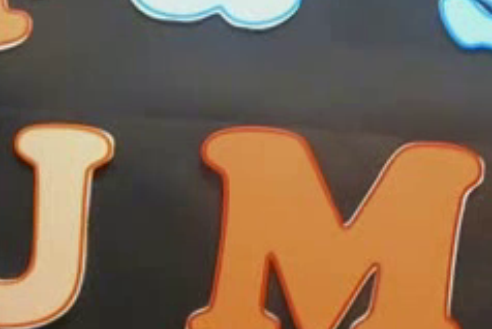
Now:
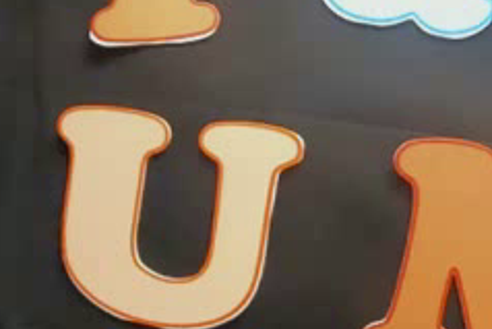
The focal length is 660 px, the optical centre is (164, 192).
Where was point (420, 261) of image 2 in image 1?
[236, 248]
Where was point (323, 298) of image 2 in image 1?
[147, 290]
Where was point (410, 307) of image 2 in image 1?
[231, 293]
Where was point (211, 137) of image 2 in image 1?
[26, 141]
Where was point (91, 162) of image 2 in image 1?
out of view
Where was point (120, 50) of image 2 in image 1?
out of view
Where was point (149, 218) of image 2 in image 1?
out of view
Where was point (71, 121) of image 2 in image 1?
out of view
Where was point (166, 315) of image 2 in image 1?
out of view
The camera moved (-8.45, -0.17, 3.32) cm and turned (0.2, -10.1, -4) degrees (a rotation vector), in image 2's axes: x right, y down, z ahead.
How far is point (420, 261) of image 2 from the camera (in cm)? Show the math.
Match in image 1: (236, 248)
Lens distortion: too large to triangulate
Depth: about 77.5 cm
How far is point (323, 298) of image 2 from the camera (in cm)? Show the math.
Match in image 1: (147, 290)
Lens distortion: too large to triangulate
Depth: about 81.8 cm
